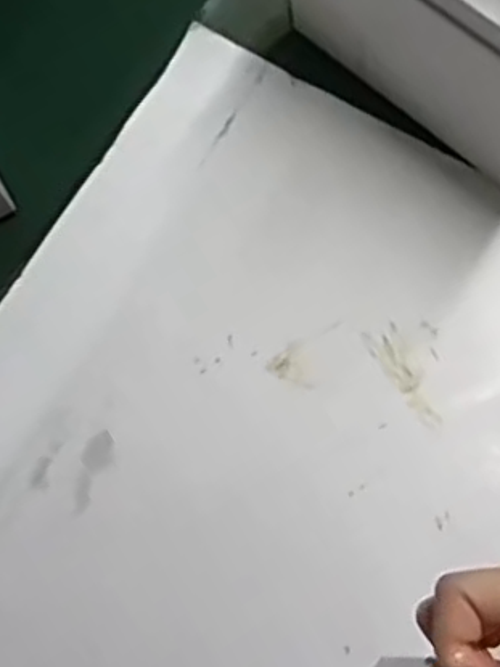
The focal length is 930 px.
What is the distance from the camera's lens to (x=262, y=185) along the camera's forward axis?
44.9 centimetres

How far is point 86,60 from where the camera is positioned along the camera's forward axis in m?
0.501

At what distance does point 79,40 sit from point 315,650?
32.9 centimetres

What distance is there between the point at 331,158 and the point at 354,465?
0.488 feet

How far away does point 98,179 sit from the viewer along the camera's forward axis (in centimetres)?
45.8

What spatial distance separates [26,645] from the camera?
391mm

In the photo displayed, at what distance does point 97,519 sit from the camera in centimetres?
40.7

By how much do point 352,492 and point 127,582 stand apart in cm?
10.3

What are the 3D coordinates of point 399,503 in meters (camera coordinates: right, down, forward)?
(0.064, 0.073, 0.392)

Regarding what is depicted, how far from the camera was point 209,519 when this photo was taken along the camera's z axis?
1.329 feet

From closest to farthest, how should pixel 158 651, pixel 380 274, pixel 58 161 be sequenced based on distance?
pixel 158 651 < pixel 380 274 < pixel 58 161

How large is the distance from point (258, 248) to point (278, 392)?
0.071 meters

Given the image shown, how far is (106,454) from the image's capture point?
1.367 feet

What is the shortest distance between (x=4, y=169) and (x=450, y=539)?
28.1cm

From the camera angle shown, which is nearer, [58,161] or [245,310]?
[245,310]

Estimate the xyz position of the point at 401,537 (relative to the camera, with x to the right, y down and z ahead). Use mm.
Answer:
(64, 87, 388)

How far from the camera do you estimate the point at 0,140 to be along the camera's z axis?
0.489 meters

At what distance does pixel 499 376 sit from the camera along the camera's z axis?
1.335 ft

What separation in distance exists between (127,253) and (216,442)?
0.098 m

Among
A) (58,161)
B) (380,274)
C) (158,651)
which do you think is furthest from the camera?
(58,161)

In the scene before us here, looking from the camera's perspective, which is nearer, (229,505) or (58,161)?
(229,505)

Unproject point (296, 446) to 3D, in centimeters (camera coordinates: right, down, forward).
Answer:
(2.1, 5.0, 40.9)

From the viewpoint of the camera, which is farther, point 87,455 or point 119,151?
point 119,151
